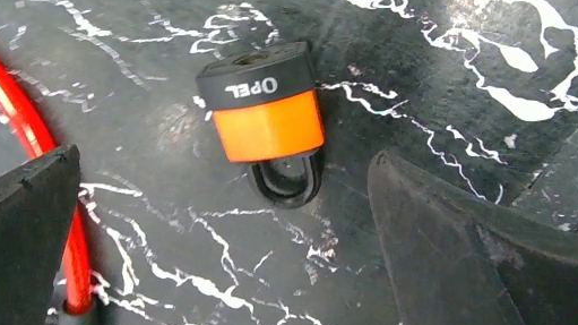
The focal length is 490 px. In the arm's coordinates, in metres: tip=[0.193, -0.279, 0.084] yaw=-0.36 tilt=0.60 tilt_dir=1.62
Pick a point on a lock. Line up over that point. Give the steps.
Lock: pixel (265, 109)
Going straight down, the gripper lands at: (255, 108)
Error right in the picture ≈ 0.003 m
Error up in the picture ≈ 0.000 m
Picture right, in the arm's axes = (cos(yaw), sin(yaw)) = (cos(-0.36), sin(-0.36)) = (0.936, -0.352)
Picture up, in the arm's axes = (-sin(yaw), cos(yaw)) = (0.352, 0.936)
Move = error right × picture right + error up × picture up = 0.003 × (0.936, -0.352) + 0.000 × (0.352, 0.936) = (0.003, -0.001) m
Goal = tip + move = (0.193, -0.279) + (0.003, -0.001) = (0.196, -0.280) m
Length of the move = √(0.003² + (-0.001)²) = 0.003 m
Lined up to begin with (within 0.02 m)? 0.003 < 0.02, so yes
